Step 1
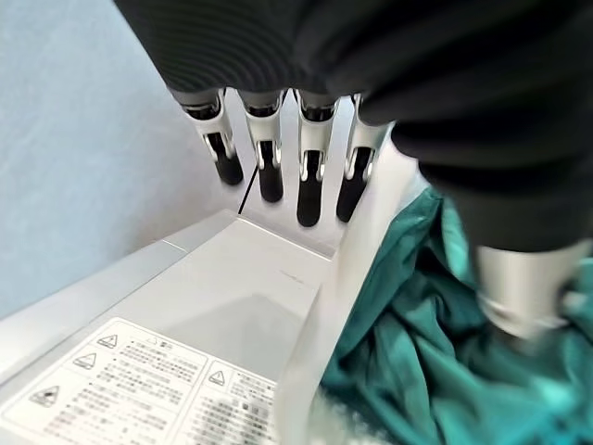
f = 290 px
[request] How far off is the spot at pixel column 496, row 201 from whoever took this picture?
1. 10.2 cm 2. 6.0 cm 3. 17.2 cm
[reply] 2.
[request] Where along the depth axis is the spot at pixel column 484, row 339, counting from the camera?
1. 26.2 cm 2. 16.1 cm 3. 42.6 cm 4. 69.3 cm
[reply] 2.
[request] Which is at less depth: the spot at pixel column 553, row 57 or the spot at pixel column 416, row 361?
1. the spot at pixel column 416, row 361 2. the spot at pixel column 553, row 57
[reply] 2.
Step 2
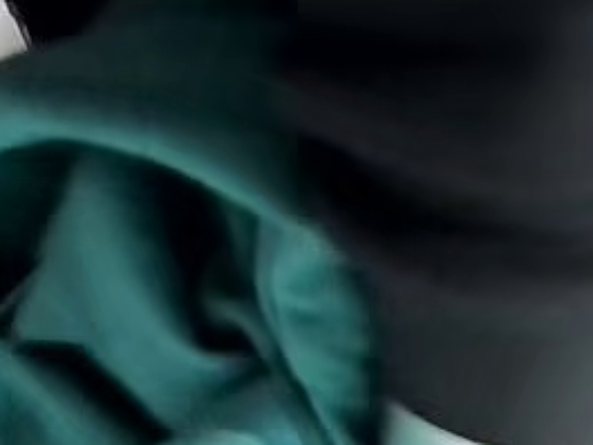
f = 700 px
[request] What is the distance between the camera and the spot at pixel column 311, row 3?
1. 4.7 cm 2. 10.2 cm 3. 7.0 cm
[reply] 3.
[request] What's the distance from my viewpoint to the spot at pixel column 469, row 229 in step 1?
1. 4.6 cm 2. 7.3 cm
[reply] 2.
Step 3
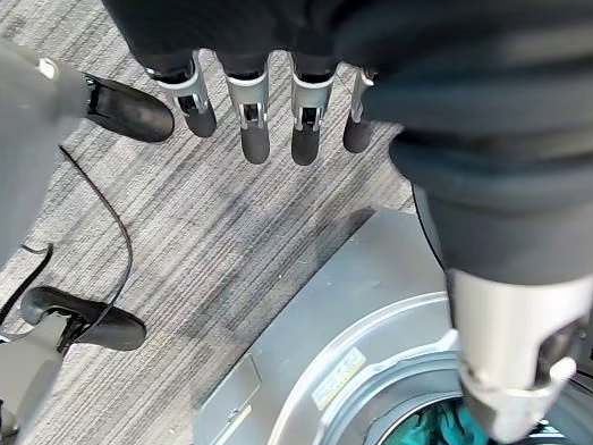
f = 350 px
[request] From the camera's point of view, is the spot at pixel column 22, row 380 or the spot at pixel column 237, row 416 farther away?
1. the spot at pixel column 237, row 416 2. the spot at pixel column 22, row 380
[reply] 1.
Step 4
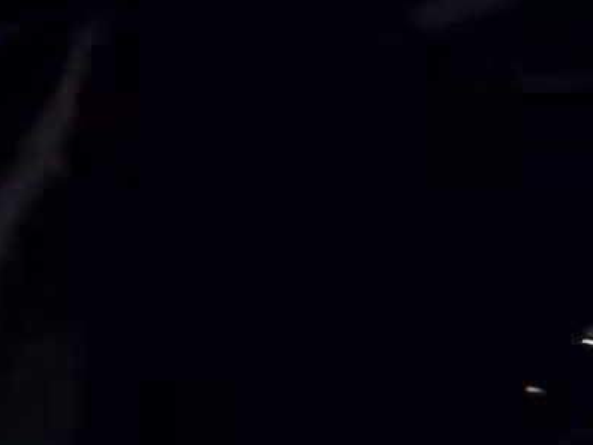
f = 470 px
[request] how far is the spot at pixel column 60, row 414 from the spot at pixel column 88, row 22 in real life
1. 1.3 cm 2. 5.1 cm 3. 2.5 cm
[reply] 2.
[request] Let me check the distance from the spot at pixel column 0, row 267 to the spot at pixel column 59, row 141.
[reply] 1.8 cm.
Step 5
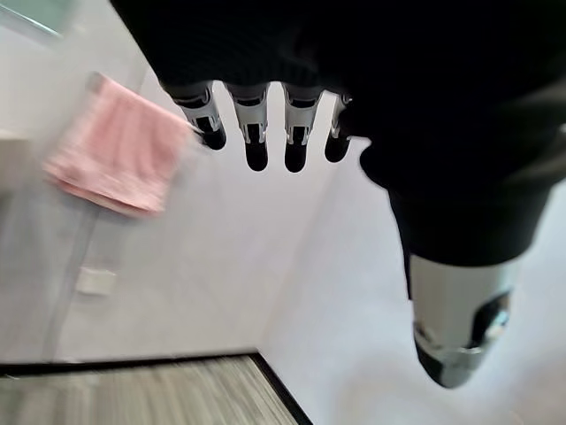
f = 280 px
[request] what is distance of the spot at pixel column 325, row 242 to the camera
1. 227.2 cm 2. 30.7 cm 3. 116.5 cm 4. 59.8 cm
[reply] 3.
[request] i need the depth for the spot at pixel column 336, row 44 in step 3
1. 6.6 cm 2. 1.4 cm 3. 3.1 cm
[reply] 1.
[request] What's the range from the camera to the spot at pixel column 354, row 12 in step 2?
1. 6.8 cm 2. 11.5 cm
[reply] 1.
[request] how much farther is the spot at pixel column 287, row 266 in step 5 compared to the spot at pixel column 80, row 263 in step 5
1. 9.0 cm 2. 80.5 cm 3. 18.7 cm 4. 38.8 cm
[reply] 4.
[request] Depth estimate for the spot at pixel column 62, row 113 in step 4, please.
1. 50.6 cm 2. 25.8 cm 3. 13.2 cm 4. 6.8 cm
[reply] 4.
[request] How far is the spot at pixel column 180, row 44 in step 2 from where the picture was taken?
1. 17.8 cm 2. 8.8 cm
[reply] 2.
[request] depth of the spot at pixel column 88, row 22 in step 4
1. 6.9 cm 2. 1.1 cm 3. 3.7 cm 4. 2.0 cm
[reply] 1.
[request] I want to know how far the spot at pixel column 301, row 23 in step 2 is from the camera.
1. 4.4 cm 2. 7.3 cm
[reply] 2.
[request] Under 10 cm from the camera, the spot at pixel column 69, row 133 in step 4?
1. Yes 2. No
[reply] 1.
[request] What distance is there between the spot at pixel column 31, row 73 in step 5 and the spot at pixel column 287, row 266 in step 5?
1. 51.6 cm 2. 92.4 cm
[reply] 2.
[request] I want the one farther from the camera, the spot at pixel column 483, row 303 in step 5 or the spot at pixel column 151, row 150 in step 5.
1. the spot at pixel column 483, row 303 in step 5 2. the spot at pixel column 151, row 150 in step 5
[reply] 2.
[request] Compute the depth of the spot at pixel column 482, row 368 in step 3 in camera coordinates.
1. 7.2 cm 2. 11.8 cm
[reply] 1.
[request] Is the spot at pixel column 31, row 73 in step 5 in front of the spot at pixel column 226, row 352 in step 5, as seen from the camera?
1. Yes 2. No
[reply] 1.
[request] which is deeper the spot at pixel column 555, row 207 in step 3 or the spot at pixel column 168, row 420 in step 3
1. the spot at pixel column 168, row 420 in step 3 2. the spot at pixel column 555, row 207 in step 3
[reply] 1.
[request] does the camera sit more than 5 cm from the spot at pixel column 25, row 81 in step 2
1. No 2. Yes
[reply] 2.
